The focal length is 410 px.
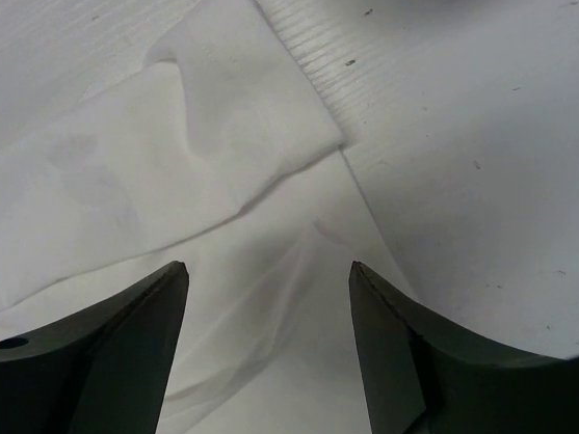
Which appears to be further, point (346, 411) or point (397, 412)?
point (346, 411)

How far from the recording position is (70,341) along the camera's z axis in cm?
7.5

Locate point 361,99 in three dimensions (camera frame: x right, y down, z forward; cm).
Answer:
(3.2, -5.3, 18.5)

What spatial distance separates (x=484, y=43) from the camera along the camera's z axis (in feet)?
0.584

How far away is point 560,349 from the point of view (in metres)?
0.198

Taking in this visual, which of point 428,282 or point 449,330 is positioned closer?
point 449,330

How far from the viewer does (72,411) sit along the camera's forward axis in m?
0.069

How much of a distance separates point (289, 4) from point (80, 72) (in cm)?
10.2

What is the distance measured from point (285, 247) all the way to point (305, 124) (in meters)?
0.059

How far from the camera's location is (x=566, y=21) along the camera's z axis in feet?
0.573

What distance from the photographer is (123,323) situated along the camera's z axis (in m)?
0.090

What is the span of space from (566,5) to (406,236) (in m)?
0.117

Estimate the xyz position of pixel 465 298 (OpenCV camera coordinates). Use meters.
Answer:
(0.085, 0.040, 0.197)

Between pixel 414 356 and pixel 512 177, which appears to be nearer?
pixel 414 356

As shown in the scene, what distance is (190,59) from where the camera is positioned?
185 millimetres

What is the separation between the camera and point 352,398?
209 mm

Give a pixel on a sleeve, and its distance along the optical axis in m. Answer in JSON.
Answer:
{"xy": [159, 180], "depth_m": 0.195}

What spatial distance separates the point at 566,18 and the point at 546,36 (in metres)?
0.010
